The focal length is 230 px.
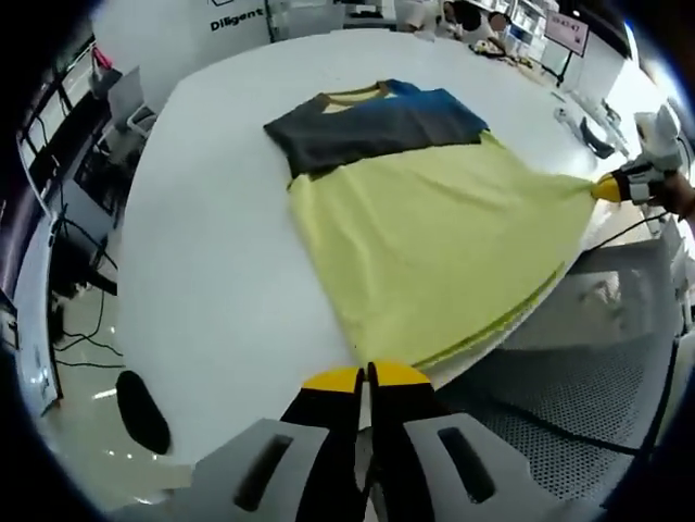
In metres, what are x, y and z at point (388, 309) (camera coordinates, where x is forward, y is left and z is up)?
(0.195, -0.030, -0.041)

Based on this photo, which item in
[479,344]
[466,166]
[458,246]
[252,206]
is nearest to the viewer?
[479,344]

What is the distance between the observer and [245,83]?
0.395 m

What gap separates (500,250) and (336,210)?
18.5cm

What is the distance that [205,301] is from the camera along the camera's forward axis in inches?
7.74

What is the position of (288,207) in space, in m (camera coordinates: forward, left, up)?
(0.238, 0.070, 0.058)

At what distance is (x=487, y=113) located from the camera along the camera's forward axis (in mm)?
349

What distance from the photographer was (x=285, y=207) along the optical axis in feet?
0.781

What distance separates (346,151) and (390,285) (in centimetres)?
17.1

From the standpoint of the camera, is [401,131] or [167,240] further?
[401,131]

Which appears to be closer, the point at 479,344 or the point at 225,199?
the point at 479,344

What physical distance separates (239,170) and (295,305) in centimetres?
19.9

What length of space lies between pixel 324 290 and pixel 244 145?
0.254 m

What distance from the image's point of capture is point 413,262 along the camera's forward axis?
0.212 meters

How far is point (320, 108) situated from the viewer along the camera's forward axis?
31.0cm

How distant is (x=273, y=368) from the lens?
176 millimetres

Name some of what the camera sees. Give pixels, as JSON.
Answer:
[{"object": "white wall", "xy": [174, 22]}]

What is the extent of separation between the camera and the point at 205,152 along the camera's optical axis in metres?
0.284
